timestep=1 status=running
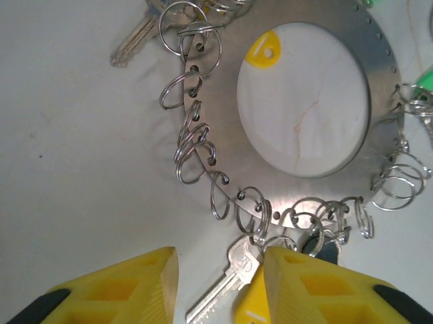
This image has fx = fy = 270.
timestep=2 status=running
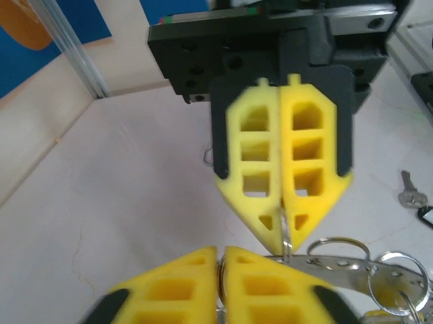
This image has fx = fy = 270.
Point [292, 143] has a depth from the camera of 9.6cm.
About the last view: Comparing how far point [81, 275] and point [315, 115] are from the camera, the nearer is point [315, 115].
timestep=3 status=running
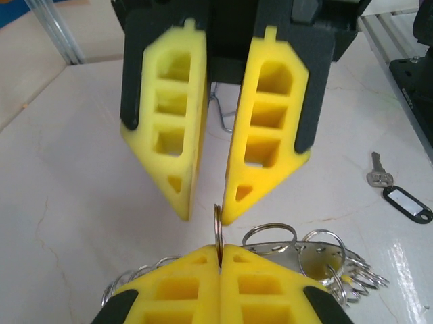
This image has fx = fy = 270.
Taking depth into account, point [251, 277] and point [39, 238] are 34.8cm apart.
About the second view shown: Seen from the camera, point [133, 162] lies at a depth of 47.5cm.
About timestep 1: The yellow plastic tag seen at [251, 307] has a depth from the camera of 13.3cm.
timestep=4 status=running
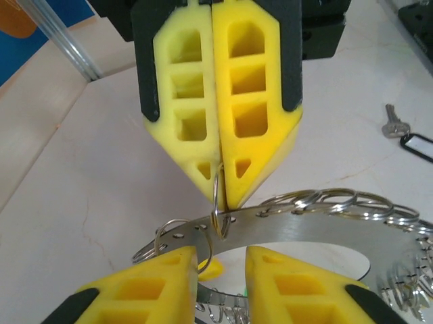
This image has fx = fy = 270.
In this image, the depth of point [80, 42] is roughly 73.6cm.
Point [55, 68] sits 69.7cm from the camera.
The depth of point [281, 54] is 7.6cm.
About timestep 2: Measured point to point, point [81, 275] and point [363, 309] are 31.5cm apart.
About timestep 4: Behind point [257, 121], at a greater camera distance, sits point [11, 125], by 48.6cm.
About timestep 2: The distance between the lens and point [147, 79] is 75.1cm.
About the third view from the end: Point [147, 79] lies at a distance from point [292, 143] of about 72.8cm.
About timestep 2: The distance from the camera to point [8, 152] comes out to 54.4cm.
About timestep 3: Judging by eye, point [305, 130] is 8.5cm from the camera.
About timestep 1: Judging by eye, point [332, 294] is 7.2cm from the camera.
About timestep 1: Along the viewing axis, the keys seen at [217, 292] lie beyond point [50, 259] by 2.1cm.
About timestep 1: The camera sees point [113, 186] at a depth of 11.8cm.
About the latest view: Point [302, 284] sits 7.1cm from the camera.
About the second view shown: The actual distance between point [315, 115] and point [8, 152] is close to 64.6cm.
